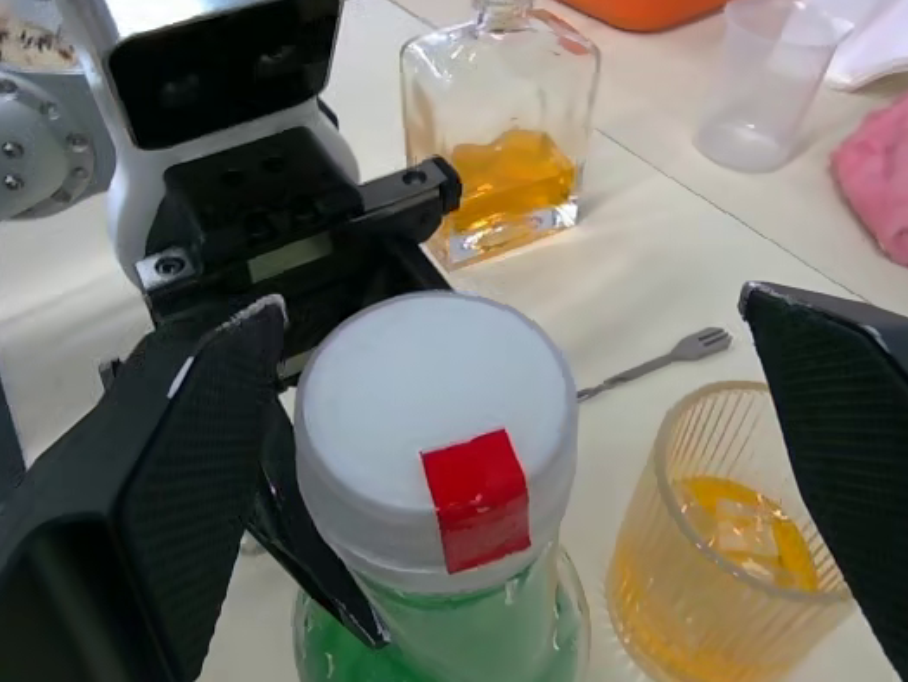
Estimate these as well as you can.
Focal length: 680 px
the on-screen vertical direction for getting the frosted cup seen at (x=751, y=77) to the white cap seen at (x=433, y=386) is down
Left/right direction to push the frosted cup seen at (x=751, y=77) to the white cap seen at (x=433, y=386): left.
the frosted cup seen at (x=751, y=77) is the destination; in depth from the camera, the white cap seen at (x=433, y=386) goes farther
